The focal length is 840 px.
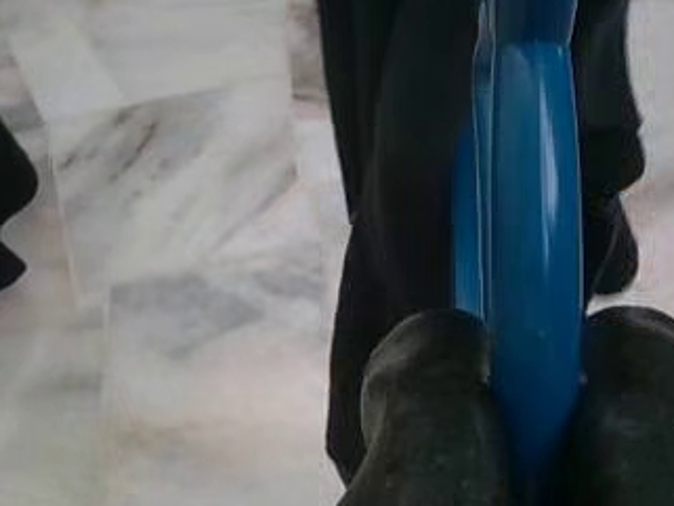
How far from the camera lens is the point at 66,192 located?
1150 mm

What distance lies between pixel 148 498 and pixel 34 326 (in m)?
0.28

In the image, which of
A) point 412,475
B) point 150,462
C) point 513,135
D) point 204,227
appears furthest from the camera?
point 204,227

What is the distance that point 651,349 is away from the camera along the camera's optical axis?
0.08 metres

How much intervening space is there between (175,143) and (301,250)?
0.27 m

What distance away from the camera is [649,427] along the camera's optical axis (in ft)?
0.22

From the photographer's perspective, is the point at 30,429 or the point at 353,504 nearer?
the point at 353,504

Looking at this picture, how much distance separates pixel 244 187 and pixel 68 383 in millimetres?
316

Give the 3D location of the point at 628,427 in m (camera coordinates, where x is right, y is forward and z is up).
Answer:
(0.025, 0.069, -0.015)

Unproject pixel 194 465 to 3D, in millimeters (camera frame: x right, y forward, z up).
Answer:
(-145, 876, -219)

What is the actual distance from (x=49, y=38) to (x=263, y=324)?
2.168 ft

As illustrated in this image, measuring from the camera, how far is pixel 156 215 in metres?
1.09

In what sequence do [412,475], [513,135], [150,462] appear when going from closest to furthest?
[412,475]
[513,135]
[150,462]

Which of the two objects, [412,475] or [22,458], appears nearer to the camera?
[412,475]

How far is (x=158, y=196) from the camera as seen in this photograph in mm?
1112

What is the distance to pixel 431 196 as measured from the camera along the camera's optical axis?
0.473ft

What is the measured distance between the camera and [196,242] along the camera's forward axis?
3.454ft

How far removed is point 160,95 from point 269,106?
0.16 meters

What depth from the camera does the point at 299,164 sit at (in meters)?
1.10

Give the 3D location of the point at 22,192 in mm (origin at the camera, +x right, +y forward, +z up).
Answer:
(-367, 1063, 69)

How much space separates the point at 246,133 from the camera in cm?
115.2

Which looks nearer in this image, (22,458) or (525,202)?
(525,202)

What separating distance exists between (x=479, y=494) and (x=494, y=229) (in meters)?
0.03
